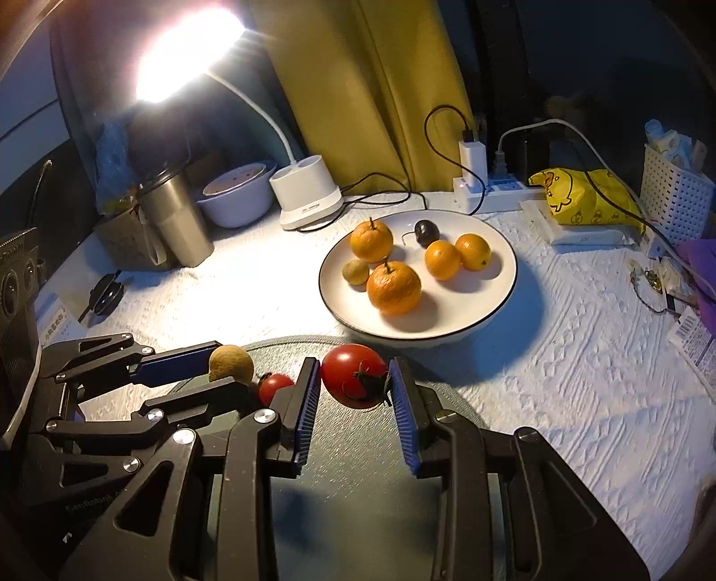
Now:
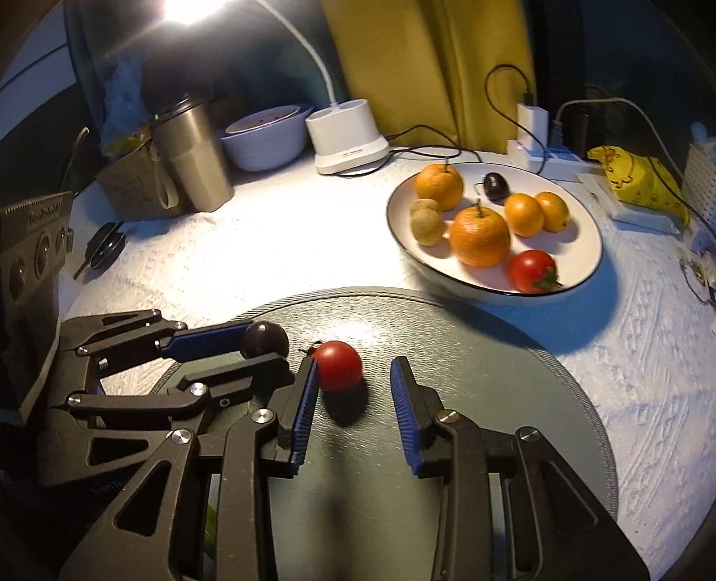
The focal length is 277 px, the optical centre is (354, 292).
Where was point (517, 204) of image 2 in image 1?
[435, 251]
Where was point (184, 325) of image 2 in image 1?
moved
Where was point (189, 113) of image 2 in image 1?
[168, 183]
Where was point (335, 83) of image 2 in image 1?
[293, 143]
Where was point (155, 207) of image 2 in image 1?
[147, 262]
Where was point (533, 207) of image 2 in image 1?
[448, 253]
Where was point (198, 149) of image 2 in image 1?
[178, 213]
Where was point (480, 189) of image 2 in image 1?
[410, 238]
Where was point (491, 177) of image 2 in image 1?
[421, 225]
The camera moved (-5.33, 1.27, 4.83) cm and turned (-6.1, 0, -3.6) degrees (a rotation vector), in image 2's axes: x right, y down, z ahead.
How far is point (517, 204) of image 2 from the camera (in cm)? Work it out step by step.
Match in image 1: (435, 251)
Lens distortion: too large to triangulate
Estimated depth ≈ 17.6 cm
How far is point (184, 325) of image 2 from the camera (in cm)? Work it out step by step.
Match in image 1: it moved, so can't triangulate
Estimated depth ≈ 13.3 cm
